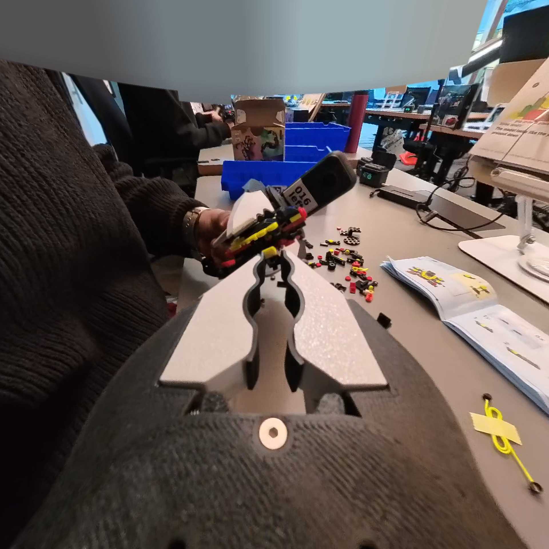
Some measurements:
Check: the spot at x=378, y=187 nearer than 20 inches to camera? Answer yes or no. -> no
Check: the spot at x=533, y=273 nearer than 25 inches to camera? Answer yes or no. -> yes
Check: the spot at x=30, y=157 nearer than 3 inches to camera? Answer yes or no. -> no
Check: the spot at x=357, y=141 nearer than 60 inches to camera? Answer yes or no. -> yes
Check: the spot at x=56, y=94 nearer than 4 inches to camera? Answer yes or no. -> no
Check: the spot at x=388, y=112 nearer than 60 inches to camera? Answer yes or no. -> no
